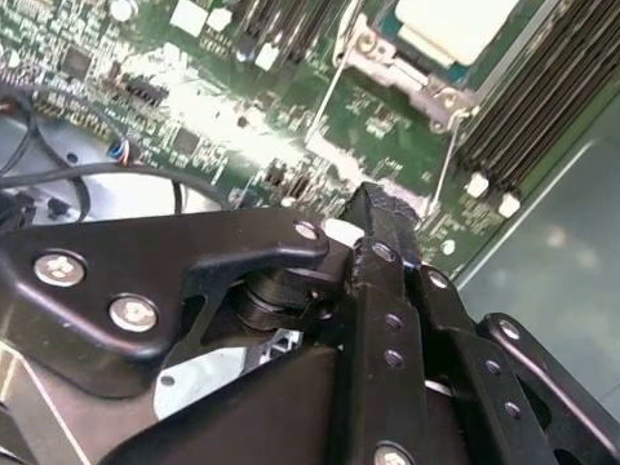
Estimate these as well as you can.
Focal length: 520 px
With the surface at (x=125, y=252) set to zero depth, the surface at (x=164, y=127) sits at 6.9 inches.
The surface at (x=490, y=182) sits 9.7 inches from the camera.
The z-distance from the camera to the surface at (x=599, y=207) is 8.4 inches.
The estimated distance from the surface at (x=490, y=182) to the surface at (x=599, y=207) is 2.0 inches.
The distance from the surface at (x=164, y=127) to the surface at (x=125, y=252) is 7.4 inches.
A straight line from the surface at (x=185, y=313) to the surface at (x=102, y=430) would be 1.3 inches long.
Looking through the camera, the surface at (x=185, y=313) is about 3.8 inches away.
